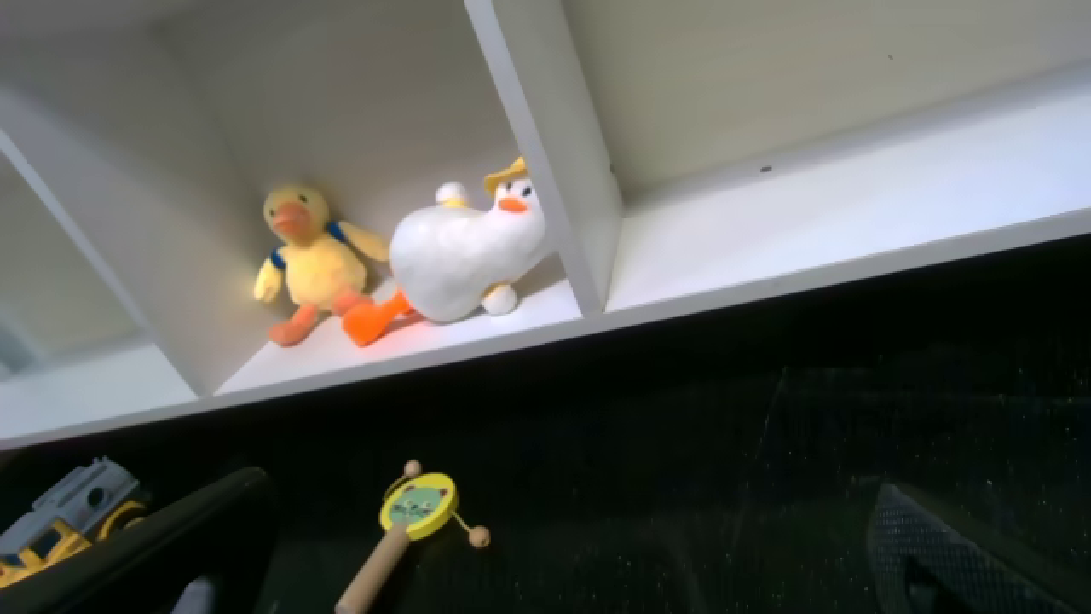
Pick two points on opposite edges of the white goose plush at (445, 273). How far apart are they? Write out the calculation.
True size ≈ 7.4 cm
Edge pixels: (422, 209), (461, 317)
Size in pixels = √((461 - 422)² + (317 - 209)²) = 115 px
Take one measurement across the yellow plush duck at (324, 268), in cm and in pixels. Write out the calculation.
True size ≈ 8.7 cm
Edge pixels: (264, 262), (366, 273)
Size in pixels = √((366 - 264)² + (273 - 262)²) = 103 px
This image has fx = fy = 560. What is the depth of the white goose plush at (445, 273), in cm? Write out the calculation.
Distance = focal length · true size / size in pixels = 560 · 7.4 / 115 = 36.0 cm
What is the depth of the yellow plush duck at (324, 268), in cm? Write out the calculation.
Distance = focal length · true size / size in pixels = 560 · 8.7 / 103 = 47.3 cm
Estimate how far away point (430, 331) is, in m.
0.38
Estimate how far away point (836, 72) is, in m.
0.42
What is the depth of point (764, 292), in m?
0.29
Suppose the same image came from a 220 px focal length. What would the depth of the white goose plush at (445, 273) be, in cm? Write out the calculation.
Distance = focal length · true size / size in pixels = 220 · 7.4 / 115 = 14.2 cm
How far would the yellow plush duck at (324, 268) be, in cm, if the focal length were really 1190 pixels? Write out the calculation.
Distance = focal length · true size / size in pixels = 1190 · 8.7 / 103 = 100.5 cm
